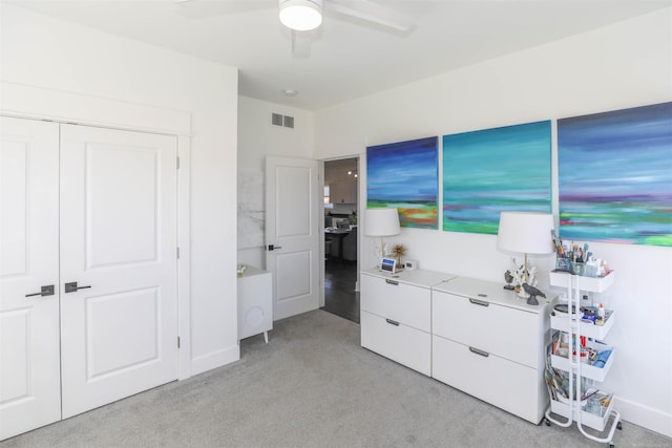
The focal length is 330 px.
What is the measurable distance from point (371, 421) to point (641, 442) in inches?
65.5

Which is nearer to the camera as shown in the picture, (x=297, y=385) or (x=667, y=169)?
(x=667, y=169)

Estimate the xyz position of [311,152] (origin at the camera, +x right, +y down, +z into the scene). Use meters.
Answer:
(-0.34, -0.99, 4.57)

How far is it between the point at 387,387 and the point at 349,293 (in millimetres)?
2619

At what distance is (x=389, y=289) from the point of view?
3.11 m

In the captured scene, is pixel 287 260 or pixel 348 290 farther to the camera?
pixel 348 290

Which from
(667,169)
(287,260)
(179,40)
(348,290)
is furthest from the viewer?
(348,290)

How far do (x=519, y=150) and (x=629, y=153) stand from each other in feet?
2.23

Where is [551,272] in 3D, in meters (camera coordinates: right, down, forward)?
(1.43, 0.32, 2.20)

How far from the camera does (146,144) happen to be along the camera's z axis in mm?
2586

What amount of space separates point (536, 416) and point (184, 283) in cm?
279

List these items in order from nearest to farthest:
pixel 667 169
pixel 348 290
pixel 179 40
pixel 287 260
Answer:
pixel 667 169 < pixel 179 40 < pixel 287 260 < pixel 348 290

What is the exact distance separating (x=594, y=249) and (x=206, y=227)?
3032mm

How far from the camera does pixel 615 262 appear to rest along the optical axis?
7.48ft

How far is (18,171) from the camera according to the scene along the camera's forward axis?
2.11 meters

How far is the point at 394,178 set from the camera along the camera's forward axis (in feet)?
11.7

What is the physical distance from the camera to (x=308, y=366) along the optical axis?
3.01m

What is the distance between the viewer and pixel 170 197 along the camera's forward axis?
2.71 m

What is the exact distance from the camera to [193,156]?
282cm

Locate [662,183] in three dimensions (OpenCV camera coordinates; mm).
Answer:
(2041, -256, 2074)

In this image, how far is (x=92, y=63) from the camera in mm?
2361

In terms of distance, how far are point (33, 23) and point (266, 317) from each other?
2910 mm
